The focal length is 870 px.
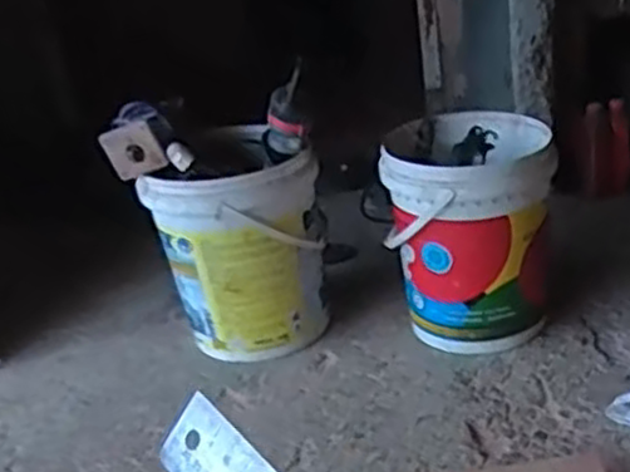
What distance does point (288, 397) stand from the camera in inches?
62.15

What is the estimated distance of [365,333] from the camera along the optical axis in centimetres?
172.4

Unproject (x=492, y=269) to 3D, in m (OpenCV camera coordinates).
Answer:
(0.307, 0.056, 1.488)

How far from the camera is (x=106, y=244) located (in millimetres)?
2178

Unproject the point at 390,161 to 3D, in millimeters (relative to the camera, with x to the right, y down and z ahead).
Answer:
(134, -127, 1532)

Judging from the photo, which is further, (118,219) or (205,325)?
(118,219)

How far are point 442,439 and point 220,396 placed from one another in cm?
44.5

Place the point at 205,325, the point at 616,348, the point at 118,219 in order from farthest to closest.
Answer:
the point at 118,219
the point at 205,325
the point at 616,348

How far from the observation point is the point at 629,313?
64.16 inches

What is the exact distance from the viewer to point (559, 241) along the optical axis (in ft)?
6.47

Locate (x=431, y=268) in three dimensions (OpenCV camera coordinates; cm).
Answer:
(20.4, 5.6, 152.8)

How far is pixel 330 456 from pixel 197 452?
1.00 metres

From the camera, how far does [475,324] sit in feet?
5.01

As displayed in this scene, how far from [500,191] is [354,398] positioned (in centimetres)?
44.3

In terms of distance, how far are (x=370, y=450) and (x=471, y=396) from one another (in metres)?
0.20

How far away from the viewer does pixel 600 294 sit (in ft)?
5.86

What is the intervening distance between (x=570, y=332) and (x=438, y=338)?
251 mm

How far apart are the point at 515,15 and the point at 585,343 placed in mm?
834

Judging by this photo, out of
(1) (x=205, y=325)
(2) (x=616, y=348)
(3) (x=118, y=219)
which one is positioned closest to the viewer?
(2) (x=616, y=348)

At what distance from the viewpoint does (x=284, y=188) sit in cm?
158.4

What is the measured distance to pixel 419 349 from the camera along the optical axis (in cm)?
162.5

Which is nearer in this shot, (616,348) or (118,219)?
(616,348)
